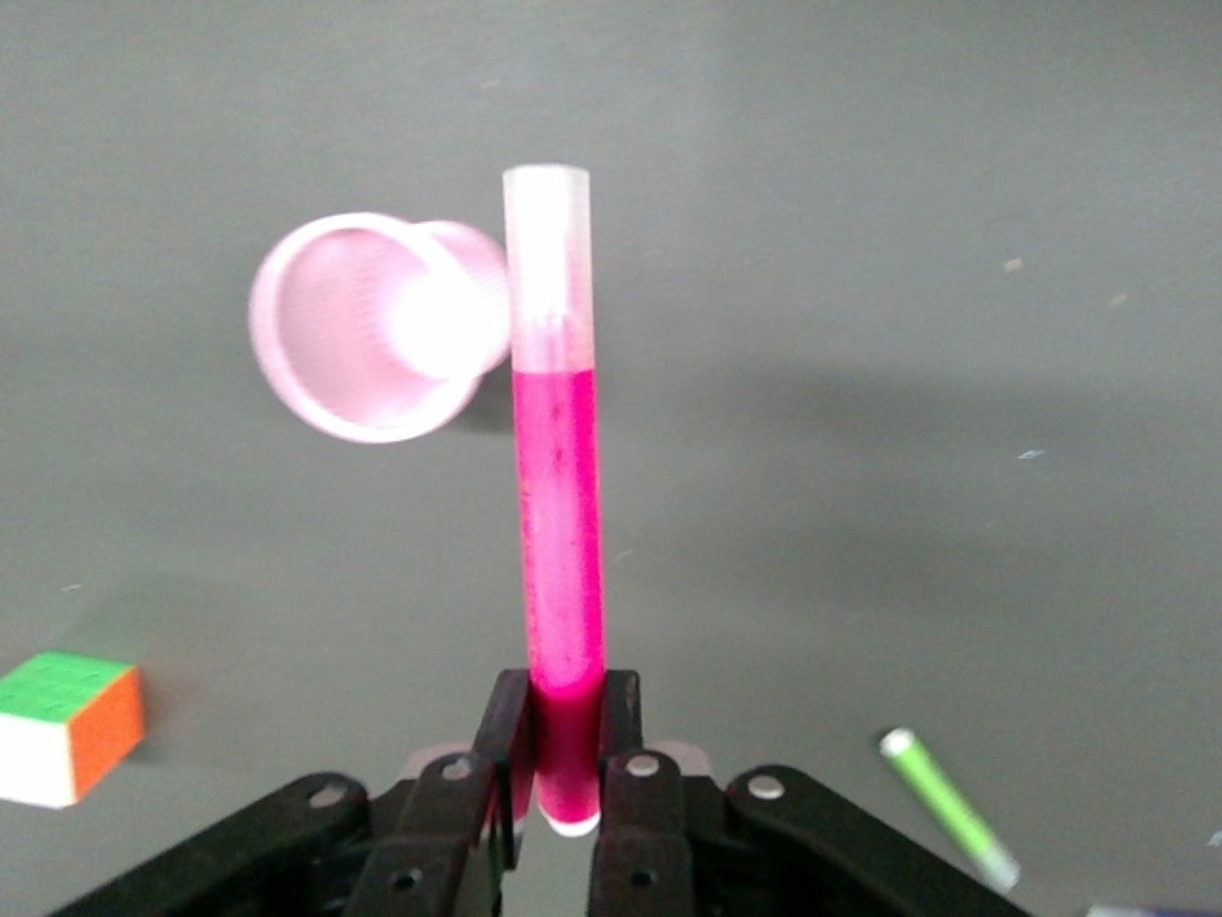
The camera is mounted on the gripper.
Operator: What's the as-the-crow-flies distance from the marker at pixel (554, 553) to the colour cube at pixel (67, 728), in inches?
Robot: About 17 in
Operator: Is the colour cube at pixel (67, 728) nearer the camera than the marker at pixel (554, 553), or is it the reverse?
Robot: The marker
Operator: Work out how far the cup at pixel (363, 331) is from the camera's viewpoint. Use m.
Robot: About 0.38 m
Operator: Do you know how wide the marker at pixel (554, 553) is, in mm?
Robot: About 15 mm
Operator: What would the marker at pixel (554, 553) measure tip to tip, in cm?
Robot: About 13 cm
